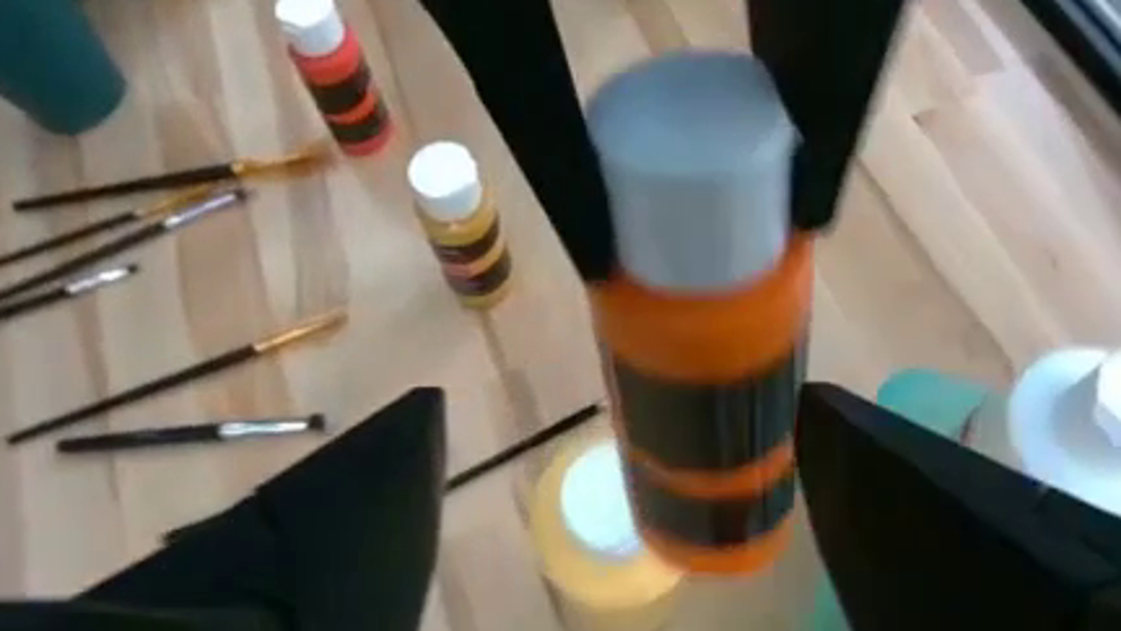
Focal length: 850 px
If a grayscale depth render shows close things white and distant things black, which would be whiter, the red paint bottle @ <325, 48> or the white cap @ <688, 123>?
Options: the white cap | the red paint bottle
the white cap

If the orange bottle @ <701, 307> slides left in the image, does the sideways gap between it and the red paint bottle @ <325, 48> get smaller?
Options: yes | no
yes

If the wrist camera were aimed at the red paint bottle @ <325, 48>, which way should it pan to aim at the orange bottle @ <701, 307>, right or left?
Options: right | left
right

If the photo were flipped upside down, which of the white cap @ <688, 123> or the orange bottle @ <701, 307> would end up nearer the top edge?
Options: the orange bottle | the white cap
the orange bottle

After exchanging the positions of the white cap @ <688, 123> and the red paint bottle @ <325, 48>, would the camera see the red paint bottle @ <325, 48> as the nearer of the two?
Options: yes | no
yes

